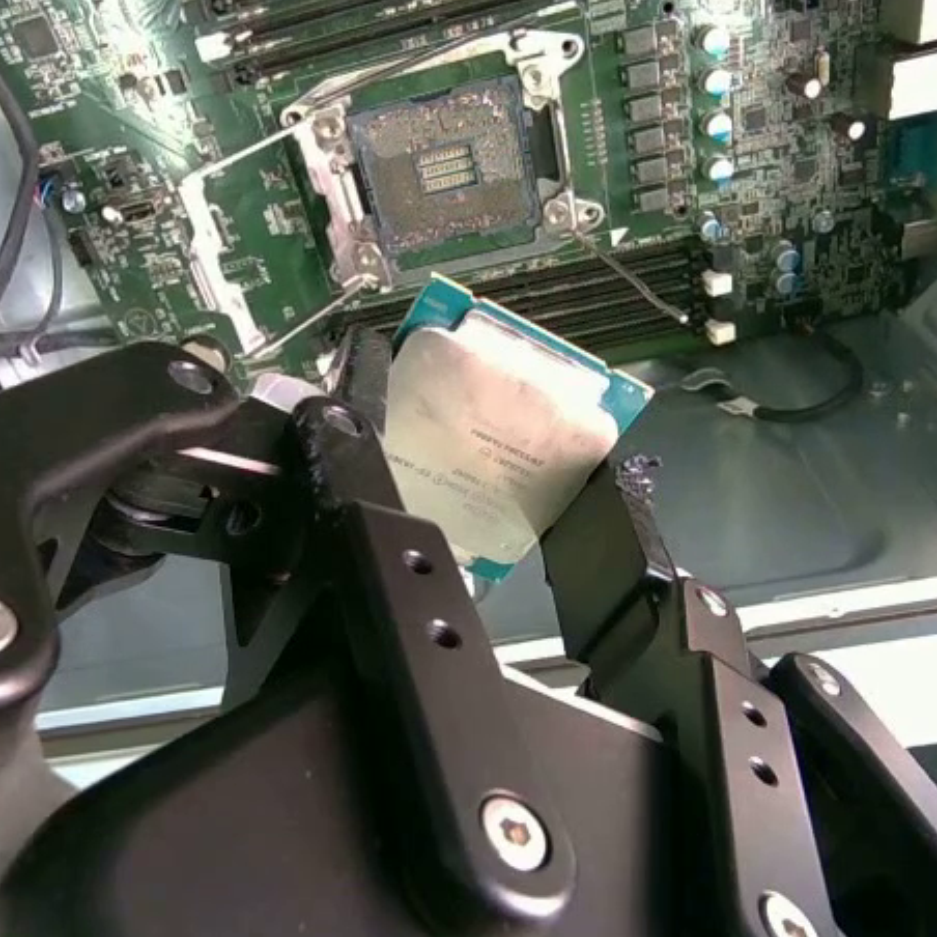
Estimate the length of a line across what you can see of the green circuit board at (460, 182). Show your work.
Physical size ≈ 30.7 cm
Endpoints: (50, 182), (923, 182)
Apparent size = 923 − 50 = 873 px
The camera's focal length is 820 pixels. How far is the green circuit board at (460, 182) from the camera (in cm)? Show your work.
Distance = focal length × physical size / apparent size = 820 × 30.7 / 873 = 28.8 cm
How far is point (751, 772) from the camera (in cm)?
8.3
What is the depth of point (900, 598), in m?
0.20
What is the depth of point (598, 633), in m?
0.13
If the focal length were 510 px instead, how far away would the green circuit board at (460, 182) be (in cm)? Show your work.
Distance = focal length × physical size / apparent size = 510 × 30.7 / 873 = 17.9 cm
